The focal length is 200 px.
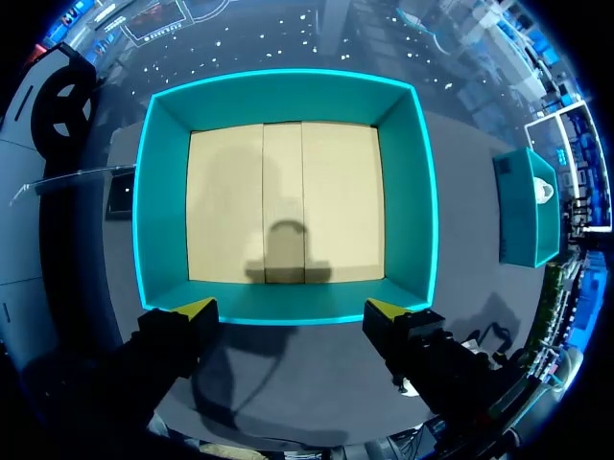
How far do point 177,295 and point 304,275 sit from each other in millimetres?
204

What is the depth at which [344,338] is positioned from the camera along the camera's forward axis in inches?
13.47

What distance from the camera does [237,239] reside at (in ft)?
1.078

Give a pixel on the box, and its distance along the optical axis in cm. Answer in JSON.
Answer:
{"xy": [288, 101], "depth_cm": 25.9}

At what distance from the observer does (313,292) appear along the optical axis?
11.24 inches

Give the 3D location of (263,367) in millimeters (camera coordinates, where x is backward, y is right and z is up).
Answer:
(-336, -74, -279)

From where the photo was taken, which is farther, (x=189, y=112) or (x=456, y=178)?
(x=456, y=178)

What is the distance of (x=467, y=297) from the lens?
0.355 metres

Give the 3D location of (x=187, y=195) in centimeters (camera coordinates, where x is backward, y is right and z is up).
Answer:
(-32.3, -20.3, 6.0)

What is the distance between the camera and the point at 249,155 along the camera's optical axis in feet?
1.067

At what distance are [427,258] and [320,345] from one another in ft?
0.830

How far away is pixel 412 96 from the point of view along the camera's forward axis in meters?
0.201

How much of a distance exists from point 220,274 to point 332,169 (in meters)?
0.265

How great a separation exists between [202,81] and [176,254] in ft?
0.871

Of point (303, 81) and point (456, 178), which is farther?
point (456, 178)

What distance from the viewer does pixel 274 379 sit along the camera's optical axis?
338mm

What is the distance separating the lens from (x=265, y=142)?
1.068 feet

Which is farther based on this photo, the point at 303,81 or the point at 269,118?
the point at 269,118
